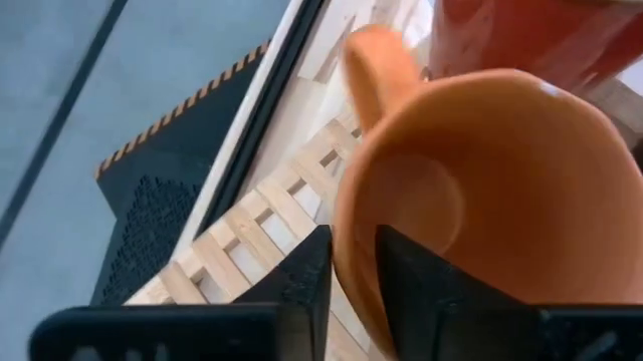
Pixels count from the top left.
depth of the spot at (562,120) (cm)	9.8
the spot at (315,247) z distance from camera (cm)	8.6
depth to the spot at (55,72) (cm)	146.4
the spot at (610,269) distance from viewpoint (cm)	9.8
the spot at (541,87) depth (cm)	9.2
